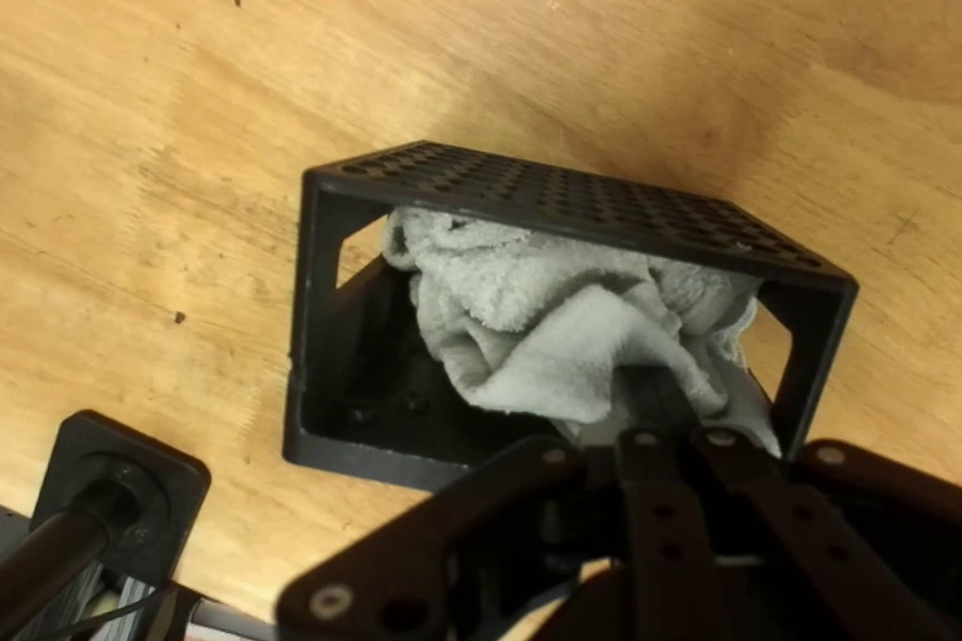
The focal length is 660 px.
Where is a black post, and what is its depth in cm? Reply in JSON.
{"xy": [4, 597], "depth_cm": 26.6}
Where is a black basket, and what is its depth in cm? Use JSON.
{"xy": [384, 425], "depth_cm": 18.2}
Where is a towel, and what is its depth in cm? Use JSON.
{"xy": [512, 319], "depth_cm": 18.1}
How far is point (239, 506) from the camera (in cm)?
34.7
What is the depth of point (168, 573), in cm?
35.5
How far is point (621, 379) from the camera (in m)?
0.160
